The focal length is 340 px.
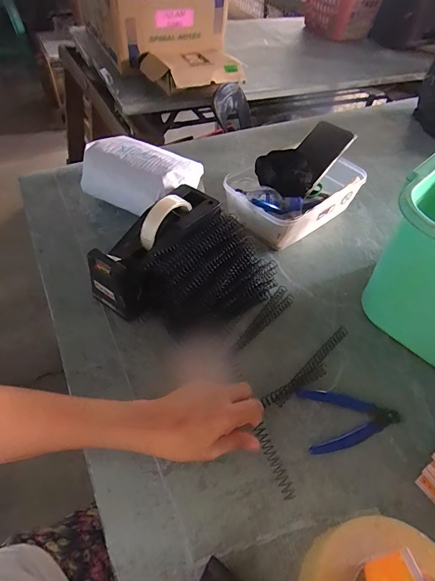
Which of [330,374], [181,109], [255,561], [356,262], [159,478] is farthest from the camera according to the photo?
[181,109]

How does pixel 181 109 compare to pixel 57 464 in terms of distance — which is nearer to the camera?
pixel 57 464

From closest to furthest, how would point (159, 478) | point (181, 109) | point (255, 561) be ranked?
point (255, 561)
point (159, 478)
point (181, 109)

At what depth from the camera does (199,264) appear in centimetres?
45.3

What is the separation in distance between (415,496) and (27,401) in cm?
39.7

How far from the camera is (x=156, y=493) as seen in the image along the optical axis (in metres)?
0.344

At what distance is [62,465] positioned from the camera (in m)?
1.154

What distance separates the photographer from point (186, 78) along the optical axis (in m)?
1.233

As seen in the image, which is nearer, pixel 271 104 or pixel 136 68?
pixel 136 68

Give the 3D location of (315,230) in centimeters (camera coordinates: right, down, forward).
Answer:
(17.6, -10.7, 61.9)

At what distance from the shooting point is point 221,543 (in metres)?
0.321

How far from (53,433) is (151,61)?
4.924 feet

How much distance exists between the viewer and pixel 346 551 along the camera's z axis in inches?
11.09

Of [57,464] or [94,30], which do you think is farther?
[94,30]

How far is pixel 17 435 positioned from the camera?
0.979ft

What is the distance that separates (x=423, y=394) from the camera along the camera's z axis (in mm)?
428

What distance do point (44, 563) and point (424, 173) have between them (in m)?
0.639

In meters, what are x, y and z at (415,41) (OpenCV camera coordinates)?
(1.158, -1.459, 2.015)

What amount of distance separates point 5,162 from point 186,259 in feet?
7.922

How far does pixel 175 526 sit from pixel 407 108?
3.856 ft

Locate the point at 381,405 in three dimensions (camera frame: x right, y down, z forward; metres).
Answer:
(0.196, 0.137, 0.411)

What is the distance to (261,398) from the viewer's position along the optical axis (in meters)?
0.406

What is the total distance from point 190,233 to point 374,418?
0.322 metres
